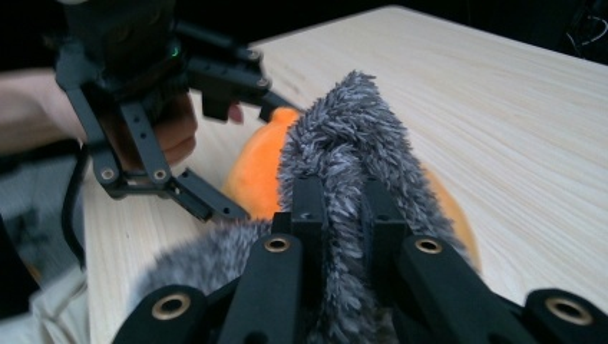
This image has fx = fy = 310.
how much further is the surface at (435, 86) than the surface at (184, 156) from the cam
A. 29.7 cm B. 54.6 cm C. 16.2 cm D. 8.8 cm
C
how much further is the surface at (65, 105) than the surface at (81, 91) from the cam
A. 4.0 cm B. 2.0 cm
A
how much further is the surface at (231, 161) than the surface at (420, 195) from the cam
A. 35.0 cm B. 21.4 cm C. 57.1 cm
B
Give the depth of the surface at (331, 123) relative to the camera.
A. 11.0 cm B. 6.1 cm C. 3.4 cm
A
